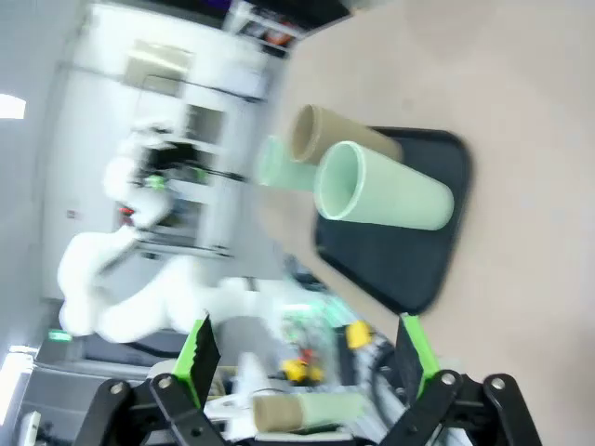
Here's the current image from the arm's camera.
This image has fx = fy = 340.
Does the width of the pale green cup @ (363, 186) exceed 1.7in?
Yep
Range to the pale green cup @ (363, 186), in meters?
0.326
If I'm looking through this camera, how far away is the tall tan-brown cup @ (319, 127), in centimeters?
42.0
